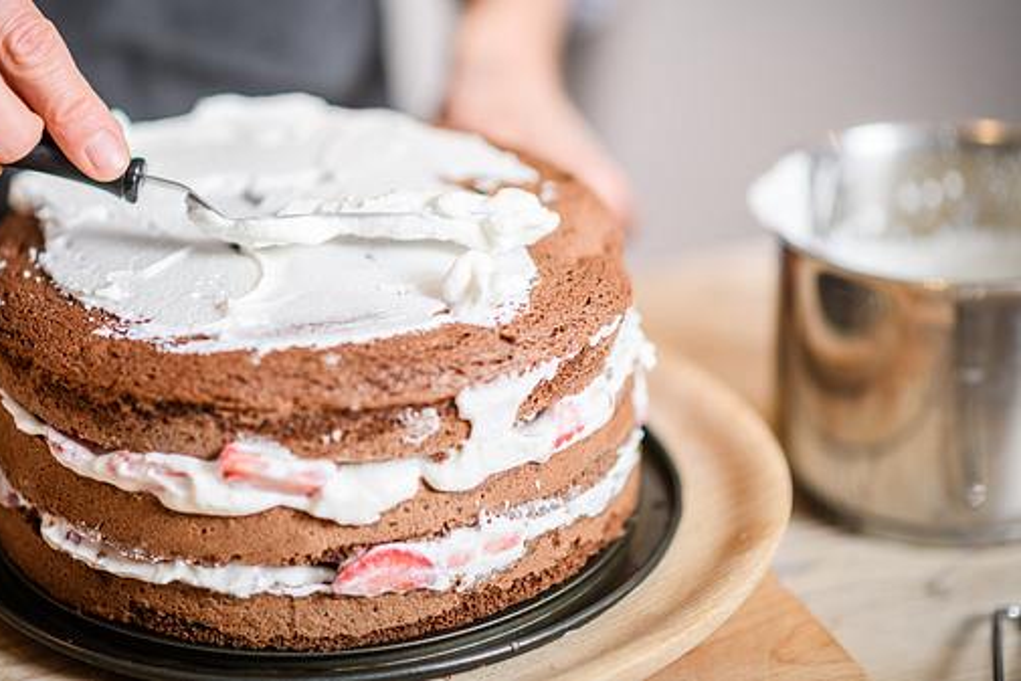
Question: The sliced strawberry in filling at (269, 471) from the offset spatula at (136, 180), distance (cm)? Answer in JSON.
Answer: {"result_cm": 11.3}

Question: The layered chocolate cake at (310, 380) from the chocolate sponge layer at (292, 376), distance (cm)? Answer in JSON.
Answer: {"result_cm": 0.5}

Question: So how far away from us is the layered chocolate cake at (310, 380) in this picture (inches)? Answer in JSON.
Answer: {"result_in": 23.4}

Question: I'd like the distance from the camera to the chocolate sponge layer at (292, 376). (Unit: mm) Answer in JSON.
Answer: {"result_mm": 594}

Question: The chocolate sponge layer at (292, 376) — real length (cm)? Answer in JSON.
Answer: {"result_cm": 18.8}

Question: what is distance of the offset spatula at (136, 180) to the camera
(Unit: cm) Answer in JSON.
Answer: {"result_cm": 64.6}

